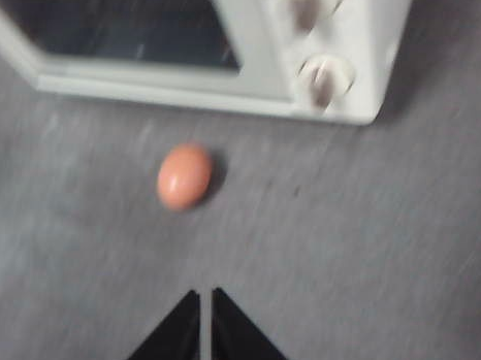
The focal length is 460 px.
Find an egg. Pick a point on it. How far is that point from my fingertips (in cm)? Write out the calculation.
Where the fingertips would meet: pixel (206, 303), depth ≈ 12.3 cm
Egg: pixel (184, 175), depth ≈ 37.7 cm
Forward = object depth - fingertip depth = 37.7 - 12.3 = 25.4 cm
Right of the fingertips ≈ -1.6 cm
Down from the fingertips ≈ -4.2 cm
Total distance = √(forward² + right² + down²) = √(25.4² + (-1.6)² + (-4.2)²) = 25.8 cm
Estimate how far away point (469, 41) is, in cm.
38.8
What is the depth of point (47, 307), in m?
0.40
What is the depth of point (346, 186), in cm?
36.3
